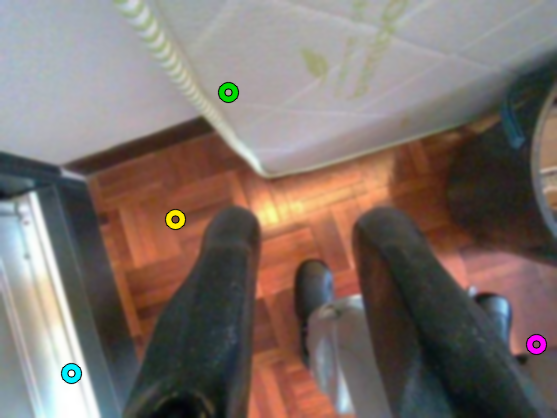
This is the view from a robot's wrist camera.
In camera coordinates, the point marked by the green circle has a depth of 21.9 centimeters.
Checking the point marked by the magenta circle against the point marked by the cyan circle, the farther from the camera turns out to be the point marked by the magenta circle.
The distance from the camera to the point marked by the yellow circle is 65.4 centimeters.
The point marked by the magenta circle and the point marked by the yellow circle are 68.6 centimeters apart.
